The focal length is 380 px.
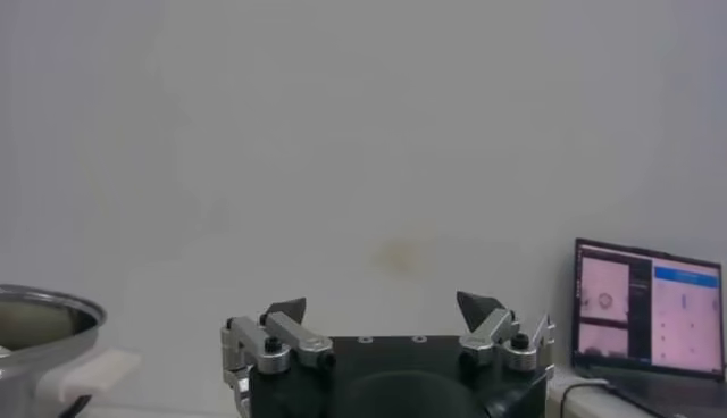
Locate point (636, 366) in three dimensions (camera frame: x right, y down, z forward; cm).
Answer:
(52.7, 29.3, 72.1)

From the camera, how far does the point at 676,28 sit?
0.852 meters

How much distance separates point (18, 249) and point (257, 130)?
0.450 m

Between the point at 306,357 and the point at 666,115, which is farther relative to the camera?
the point at 666,115

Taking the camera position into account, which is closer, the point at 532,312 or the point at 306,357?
the point at 306,357

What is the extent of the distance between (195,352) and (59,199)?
35.9 cm

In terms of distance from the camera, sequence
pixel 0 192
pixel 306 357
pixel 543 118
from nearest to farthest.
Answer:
pixel 306 357 → pixel 0 192 → pixel 543 118

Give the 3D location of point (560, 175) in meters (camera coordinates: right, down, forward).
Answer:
(0.410, -0.085, 0.787)

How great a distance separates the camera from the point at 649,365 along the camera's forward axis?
2.385 ft

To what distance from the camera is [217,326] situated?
67.3 cm

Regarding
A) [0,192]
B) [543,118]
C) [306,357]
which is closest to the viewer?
[306,357]

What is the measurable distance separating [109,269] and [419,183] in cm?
58.6

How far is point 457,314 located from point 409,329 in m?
0.100

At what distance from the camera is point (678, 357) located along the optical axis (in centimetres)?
74.3

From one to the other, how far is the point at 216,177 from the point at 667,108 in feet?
3.240

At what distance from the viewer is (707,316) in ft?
2.532

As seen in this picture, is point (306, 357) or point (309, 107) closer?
point (306, 357)

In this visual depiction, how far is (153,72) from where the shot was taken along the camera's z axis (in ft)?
2.225

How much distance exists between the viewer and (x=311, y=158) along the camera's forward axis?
2.326 feet

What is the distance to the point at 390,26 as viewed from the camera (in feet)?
2.433

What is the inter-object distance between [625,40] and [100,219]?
113.6 centimetres

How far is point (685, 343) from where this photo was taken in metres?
0.752

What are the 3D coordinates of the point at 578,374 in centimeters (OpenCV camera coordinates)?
(38.8, 28.9, 67.8)
